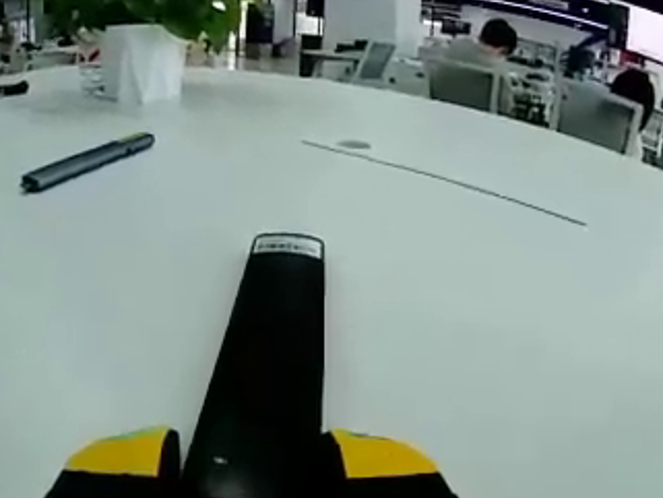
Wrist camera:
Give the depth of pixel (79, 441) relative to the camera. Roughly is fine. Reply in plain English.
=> Depth: 106 mm.
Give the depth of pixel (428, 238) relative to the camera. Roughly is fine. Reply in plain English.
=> Depth: 269 mm.
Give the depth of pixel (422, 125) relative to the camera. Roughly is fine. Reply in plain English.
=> Depth: 622 mm.
